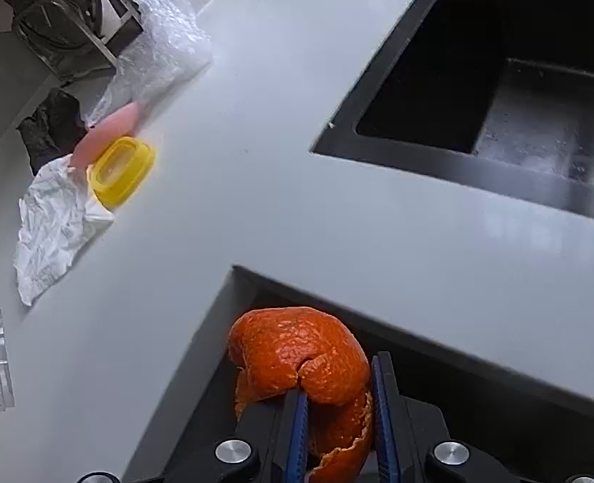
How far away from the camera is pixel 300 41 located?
1.325 feet

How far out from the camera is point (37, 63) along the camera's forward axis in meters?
0.631

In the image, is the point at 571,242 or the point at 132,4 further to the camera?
the point at 132,4

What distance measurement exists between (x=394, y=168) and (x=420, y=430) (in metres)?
0.214

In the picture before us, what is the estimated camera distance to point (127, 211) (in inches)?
14.90

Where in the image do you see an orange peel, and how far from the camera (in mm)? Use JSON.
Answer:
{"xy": [309, 374], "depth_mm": 103}

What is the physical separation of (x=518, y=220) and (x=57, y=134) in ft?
1.547

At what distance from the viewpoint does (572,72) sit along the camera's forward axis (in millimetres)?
487

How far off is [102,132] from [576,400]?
1.466 ft

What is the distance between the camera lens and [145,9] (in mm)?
421

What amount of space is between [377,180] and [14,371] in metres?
0.372

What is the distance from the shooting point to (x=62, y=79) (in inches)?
26.21

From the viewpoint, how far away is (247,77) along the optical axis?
0.406m

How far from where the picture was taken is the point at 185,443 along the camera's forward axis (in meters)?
0.292

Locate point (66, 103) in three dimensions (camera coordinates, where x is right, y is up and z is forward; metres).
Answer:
(-0.266, 0.159, 0.439)

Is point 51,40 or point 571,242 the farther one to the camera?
point 51,40

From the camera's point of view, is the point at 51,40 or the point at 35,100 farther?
the point at 35,100

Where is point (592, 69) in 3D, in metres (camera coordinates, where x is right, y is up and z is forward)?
(0.390, 0.241, 0.464)
